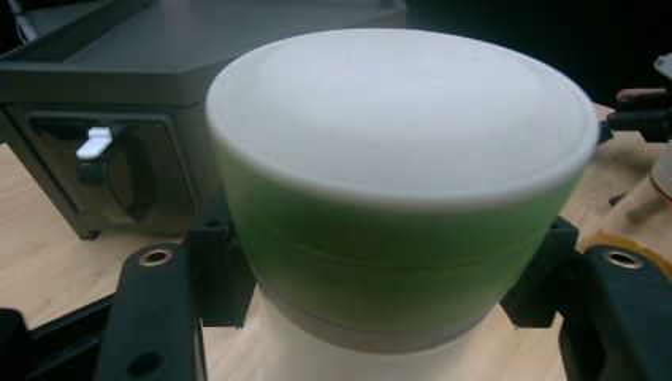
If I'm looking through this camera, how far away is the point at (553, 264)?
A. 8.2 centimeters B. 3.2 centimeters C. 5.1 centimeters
A
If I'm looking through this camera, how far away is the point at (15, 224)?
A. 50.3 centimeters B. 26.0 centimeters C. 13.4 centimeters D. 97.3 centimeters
B
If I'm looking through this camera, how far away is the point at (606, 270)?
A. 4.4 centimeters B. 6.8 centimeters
B
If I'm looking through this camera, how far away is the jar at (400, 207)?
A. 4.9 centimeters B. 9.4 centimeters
A
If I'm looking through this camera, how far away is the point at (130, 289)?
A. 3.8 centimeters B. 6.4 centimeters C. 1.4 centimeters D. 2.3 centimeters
B
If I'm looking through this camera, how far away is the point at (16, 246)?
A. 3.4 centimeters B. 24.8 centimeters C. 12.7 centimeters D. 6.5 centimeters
B
